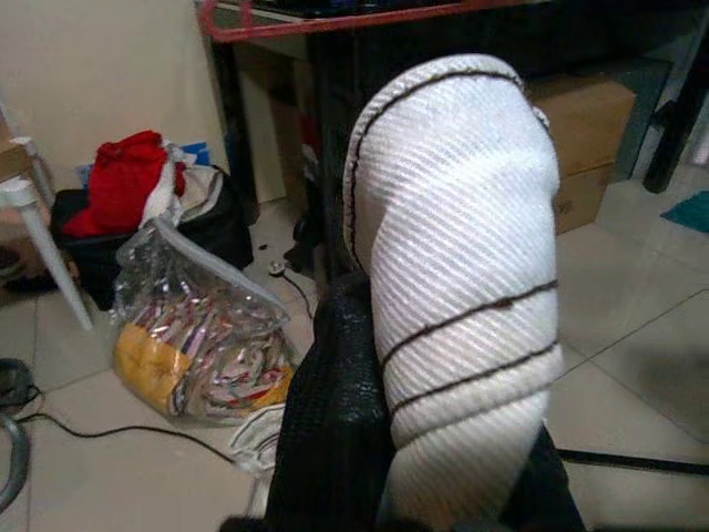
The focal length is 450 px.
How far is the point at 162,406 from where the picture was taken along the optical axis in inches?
35.53

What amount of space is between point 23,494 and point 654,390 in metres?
1.289

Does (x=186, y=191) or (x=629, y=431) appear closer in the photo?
(x=629, y=431)

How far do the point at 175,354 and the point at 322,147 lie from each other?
1.696 ft

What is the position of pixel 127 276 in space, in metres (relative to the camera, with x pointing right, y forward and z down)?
(-0.508, 0.988, 0.023)

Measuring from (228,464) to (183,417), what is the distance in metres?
0.136

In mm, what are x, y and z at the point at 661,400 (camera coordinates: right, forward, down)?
(644, 960, 287)

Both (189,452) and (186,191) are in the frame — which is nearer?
(189,452)

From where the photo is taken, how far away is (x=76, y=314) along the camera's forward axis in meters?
1.131

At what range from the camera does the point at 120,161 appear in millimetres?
1191

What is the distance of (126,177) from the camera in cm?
115.9

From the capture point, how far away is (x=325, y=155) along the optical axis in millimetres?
891

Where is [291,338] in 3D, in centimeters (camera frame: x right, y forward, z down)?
(-16.8, 112.4, 18.0)

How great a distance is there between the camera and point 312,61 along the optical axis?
0.802 m

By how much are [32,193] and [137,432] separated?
56.1 cm

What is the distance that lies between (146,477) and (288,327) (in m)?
0.448

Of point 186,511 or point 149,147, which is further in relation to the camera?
point 149,147

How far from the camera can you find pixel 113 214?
1.139 meters

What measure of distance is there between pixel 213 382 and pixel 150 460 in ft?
0.661

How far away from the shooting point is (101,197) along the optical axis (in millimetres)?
1134

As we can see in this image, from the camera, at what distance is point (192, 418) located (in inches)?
36.15
